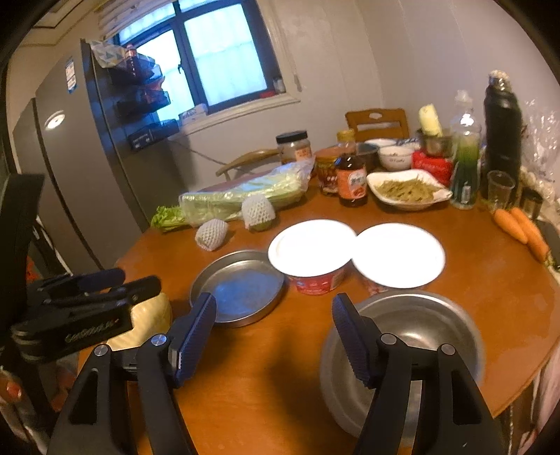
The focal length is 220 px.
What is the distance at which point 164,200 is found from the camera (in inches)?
44.48

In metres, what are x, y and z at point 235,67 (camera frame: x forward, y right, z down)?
(1.121, -0.279, -1.190)

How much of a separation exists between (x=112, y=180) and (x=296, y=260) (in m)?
0.91

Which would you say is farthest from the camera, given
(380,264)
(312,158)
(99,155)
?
(99,155)

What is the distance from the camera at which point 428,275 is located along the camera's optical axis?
17.2cm

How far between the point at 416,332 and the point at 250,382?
17.4 centimetres

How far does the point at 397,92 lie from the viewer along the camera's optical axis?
963mm

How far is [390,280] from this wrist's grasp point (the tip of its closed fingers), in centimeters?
12.2

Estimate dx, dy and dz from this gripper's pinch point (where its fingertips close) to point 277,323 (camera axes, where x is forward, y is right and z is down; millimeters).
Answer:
(111, 0, 62)

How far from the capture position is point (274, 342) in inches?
8.63

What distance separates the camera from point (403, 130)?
1.04 m

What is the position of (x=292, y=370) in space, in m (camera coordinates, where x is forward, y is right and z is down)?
(0.186, 0.016, 0.131)

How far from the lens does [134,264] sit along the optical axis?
0.44m

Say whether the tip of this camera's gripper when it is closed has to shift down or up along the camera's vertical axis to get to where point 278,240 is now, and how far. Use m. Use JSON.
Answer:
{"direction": "up", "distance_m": 0.035}

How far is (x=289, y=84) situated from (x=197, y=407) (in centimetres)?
151.0

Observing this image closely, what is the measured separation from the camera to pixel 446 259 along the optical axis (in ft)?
0.78

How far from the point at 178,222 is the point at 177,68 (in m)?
1.38

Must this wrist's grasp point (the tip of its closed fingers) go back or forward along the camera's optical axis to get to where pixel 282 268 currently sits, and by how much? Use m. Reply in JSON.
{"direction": "forward", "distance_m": 0.110}

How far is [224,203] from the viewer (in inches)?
17.38

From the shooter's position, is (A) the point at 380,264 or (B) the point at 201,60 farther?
(B) the point at 201,60

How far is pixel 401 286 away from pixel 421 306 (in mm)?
33

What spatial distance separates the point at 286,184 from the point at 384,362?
0.39m

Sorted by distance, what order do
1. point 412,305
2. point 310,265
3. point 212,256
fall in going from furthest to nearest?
point 212,256 → point 310,265 → point 412,305

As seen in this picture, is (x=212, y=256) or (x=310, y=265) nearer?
(x=310, y=265)

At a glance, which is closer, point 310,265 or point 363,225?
point 310,265

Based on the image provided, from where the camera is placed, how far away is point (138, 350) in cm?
6.6

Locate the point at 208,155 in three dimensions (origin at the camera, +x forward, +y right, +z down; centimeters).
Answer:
(134.0, -46.3, -57.2)
